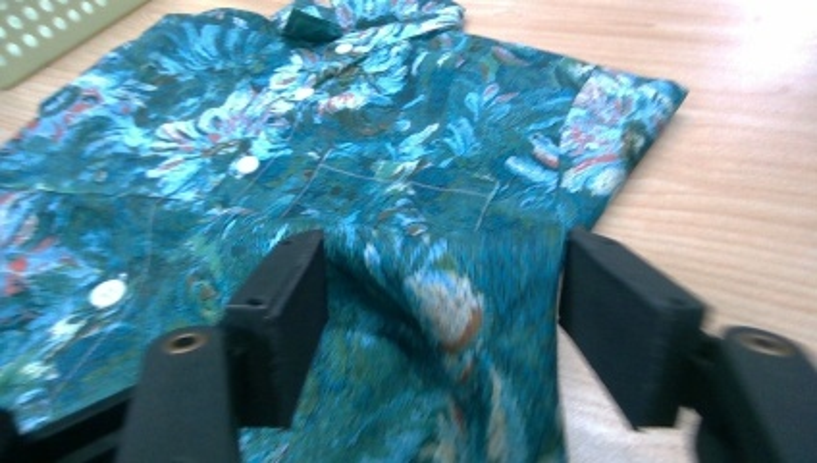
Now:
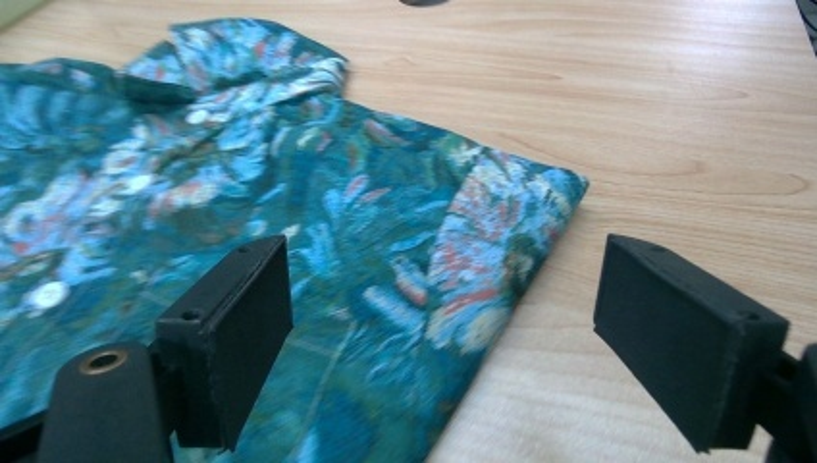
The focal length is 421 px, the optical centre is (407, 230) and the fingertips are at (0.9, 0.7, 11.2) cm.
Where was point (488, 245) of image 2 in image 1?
[607, 127]
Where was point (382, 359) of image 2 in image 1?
[529, 196]
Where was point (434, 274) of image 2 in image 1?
[565, 145]
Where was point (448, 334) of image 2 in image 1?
[579, 183]
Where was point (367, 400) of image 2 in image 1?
[522, 217]
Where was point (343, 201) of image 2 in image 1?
[482, 100]
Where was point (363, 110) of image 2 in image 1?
[488, 41]
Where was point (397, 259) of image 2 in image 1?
[534, 135]
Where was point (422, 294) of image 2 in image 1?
[556, 159]
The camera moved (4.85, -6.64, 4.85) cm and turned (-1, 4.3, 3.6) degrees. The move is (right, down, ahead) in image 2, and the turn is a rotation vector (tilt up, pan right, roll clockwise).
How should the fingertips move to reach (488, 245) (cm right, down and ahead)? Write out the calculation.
Match in image 1: (607, 127)
Lens distortion: small
With the camera's turn undone = (607, 127) rotated by (1, -4.3, -3.6) degrees = (564, 111)
Parallax in y = 111 - 245 = -134 px
Pixels from centre = 111 - 230 = -119 px
Depth = (focal length × move down - pixels from centre × move ahead) / parallax = (421 × (-6.64) - (-119) × 4.85) / (-134) = (-2795.44 - (-577.15)) / (-134) = -2218.29 / (-134) = 16.6 cm
Right of the camera = (x - centre x) × depth / focal length = (488 - 407) × 16.6 / 421 = 3.2 cm
Down from the camera = (y - centre y) × depth / focal length = (245 - 230) × 16.6 / 421 = 0.6 cm
From the fingertips = (right, down, depth) - fingertips = (3.2, 0.6, 16.6) - (0.9, 0.7, 11.2) = (2.3, -0.1, 5.4) cm
Between the fingers? no
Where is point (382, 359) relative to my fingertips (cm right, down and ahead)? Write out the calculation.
Match in image 1: (529, 196)
Lens distortion: small
With the camera's turn undone = (529, 196) rotated by (1, -4.3, -3.6) degrees = (493, 183)
Parallax in y = 183 - 359 = -176 px
Pixels from centre = 183 - 230 = -47 px
Depth = (focal length × move down - pixels from centre × move ahead) / parallax = (421 × (-6.64) - (-47) × 4.85) / (-176) = (-2795.44 - (-227.95)) / (-176) = -2567.49 / (-176) = 14.6 cm
Right of the camera = (x - centre x) × depth / focal length = (382 - 407) × 14.6 / 421 = -0.9 cm
Down from the camera = (y - centre y) × depth / focal length = (359 - 230) × 14.6 / 421 = 4.5 cm
From the fingertips = (right, down, depth) - fingertips = (-0.9, 4.5, 14.6) - (0.9, 0.7, 11.2) = (-1.8, 3.8, 3.4) cm
Between the fingers? no
